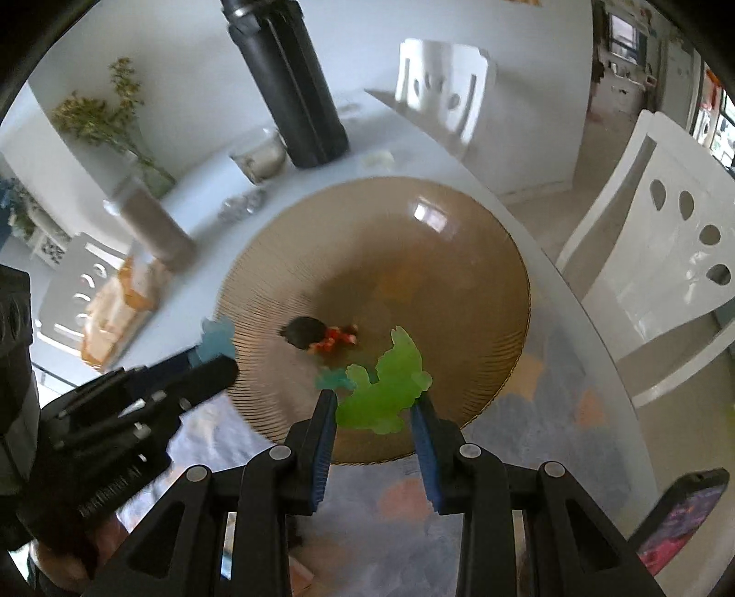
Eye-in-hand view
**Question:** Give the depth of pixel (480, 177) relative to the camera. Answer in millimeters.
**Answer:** approximately 1111 mm

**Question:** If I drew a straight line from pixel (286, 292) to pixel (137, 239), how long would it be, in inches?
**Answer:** approximately 11.9 in

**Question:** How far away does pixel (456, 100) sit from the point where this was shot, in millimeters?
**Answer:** approximately 428 mm

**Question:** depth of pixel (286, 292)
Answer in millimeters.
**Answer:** approximately 288 mm

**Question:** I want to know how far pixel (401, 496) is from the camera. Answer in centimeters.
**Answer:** approximately 20.0 cm

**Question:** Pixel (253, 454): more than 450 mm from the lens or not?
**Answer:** no

